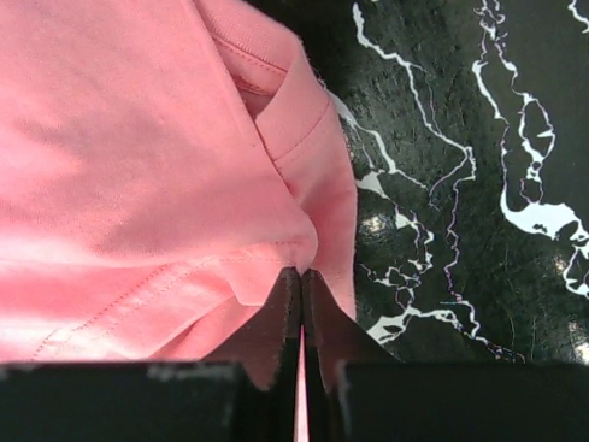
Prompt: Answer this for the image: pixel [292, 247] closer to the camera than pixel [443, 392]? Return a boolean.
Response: false

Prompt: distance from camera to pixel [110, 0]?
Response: 13.1 centimeters from the camera.

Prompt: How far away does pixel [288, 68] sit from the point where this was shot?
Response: 14.0 centimeters, roughly.

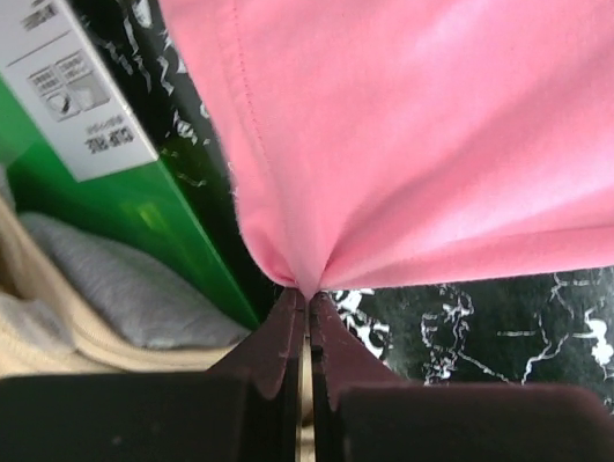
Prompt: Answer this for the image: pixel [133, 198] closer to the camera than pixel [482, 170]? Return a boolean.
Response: false

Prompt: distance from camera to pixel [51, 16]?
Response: 15.5 centimeters from the camera.

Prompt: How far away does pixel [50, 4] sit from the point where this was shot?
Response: 15.2 centimeters, roughly.

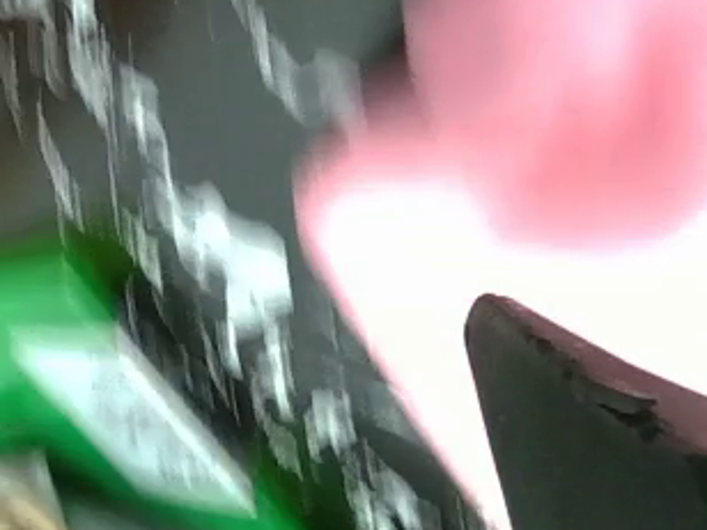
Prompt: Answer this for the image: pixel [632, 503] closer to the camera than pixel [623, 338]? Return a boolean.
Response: true

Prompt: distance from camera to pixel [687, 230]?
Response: 17.1 centimeters from the camera.

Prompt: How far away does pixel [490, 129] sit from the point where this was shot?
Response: 16.7 centimeters, roughly.

